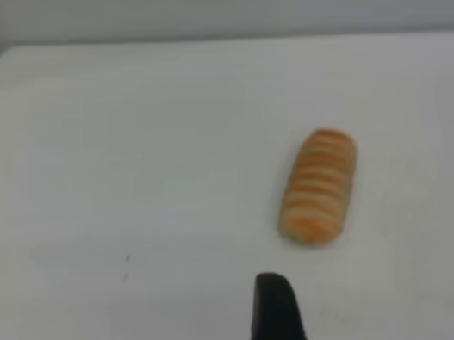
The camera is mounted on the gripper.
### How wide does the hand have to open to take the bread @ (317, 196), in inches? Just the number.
2.5

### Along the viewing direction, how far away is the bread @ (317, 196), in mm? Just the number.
534

